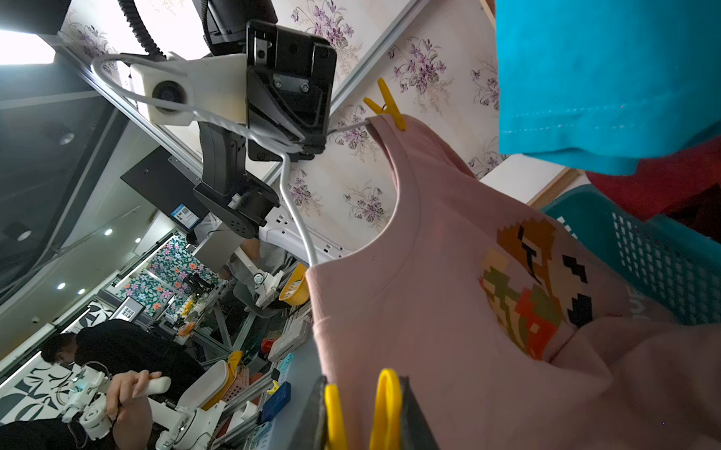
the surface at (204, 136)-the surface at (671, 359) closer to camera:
The surface at (671, 359)
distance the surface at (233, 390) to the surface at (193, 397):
20.3 centimetres
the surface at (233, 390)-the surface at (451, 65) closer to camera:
The surface at (451, 65)
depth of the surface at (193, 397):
120.9 centimetres
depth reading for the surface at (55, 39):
70.4 centimetres
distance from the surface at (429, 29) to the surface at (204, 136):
54.0 centimetres
